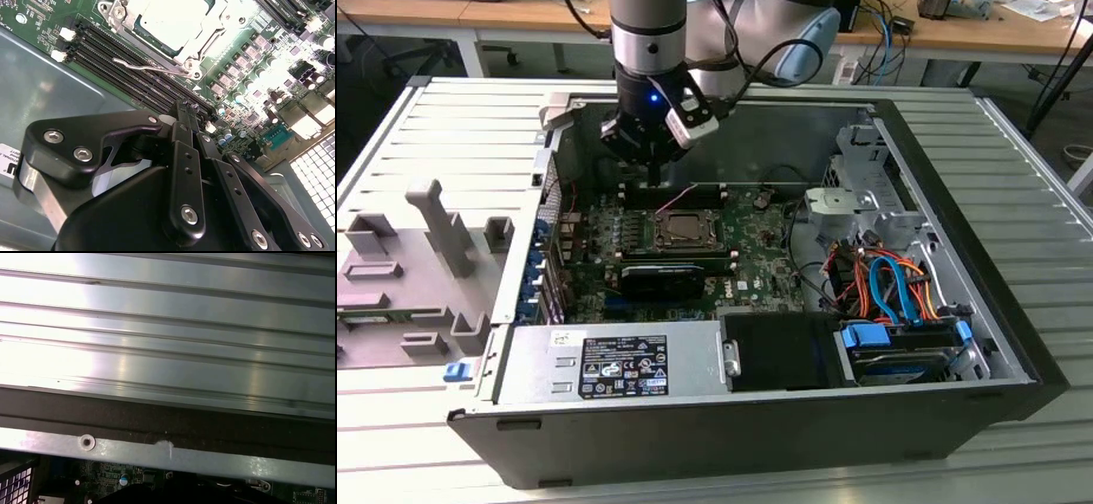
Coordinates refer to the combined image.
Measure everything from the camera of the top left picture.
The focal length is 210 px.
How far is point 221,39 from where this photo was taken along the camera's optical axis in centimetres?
17.1

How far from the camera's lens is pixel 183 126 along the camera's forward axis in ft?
0.417

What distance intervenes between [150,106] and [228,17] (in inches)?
4.06

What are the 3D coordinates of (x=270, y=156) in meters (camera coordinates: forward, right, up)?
(0.214, 0.108, -0.034)

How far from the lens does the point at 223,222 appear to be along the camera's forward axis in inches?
2.97

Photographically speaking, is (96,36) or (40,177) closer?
(40,177)

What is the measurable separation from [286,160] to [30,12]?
0.858 ft

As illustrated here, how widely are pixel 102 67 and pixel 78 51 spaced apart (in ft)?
0.075

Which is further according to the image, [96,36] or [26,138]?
[96,36]

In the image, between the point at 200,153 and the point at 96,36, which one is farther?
the point at 96,36

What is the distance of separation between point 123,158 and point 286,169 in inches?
6.42

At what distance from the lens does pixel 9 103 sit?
0.204 meters

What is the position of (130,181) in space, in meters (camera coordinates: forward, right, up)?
(0.077, -0.014, -0.022)

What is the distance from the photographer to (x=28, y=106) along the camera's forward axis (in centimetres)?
20.3

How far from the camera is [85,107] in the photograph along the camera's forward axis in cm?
19.6

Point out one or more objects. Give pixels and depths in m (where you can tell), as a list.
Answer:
- cpu (170,23): 0.159 m
- cover (212,32): 0.164 m
- wire lever (152,68)

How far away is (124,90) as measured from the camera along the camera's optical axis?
199mm

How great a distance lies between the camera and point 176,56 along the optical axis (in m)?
0.173
